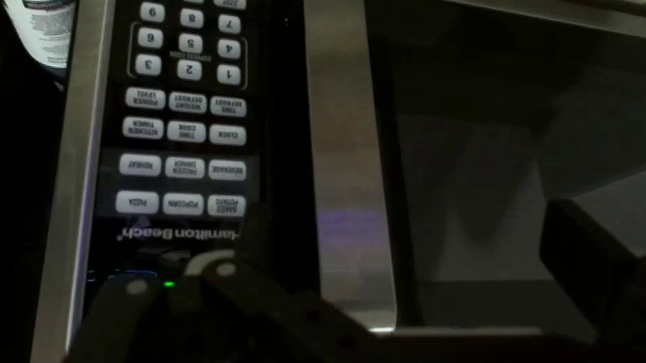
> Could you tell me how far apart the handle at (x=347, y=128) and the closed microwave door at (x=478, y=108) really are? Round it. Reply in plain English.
That's roughly 11 cm.
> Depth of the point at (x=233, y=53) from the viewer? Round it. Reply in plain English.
About 25 cm.
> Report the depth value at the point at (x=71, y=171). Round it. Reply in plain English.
The depth is 21 cm.
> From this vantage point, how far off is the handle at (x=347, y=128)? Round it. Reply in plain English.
22 cm, roughly.
